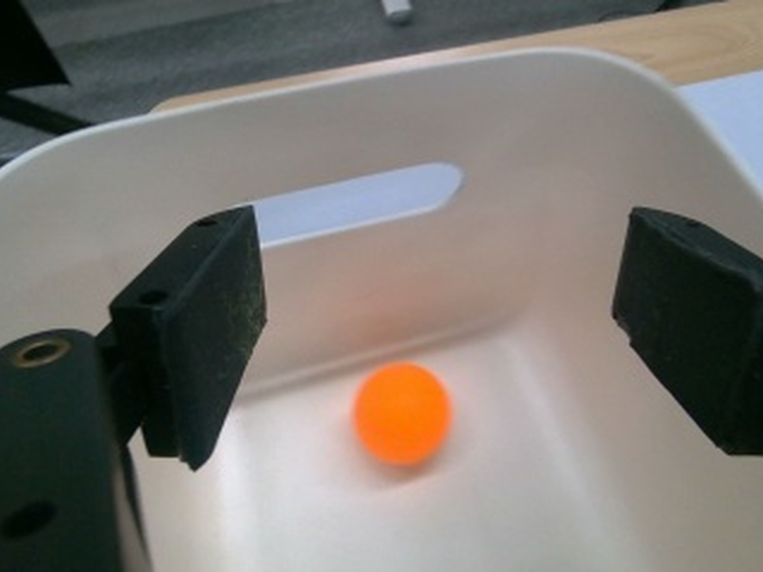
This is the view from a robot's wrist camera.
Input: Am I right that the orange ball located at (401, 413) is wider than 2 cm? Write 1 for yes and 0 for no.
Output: 1
